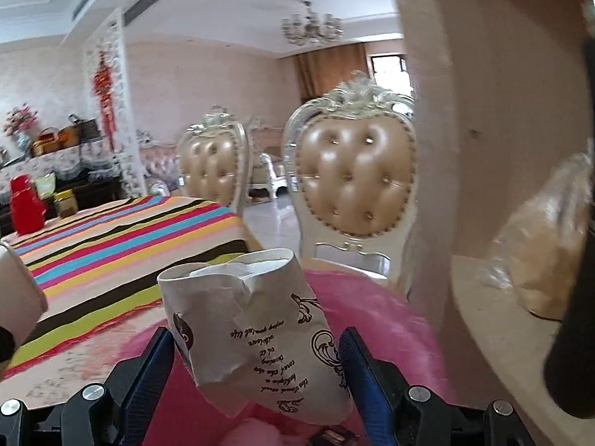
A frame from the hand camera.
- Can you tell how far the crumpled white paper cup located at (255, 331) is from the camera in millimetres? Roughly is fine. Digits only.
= 86
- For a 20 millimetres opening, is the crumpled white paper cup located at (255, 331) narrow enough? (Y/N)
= N
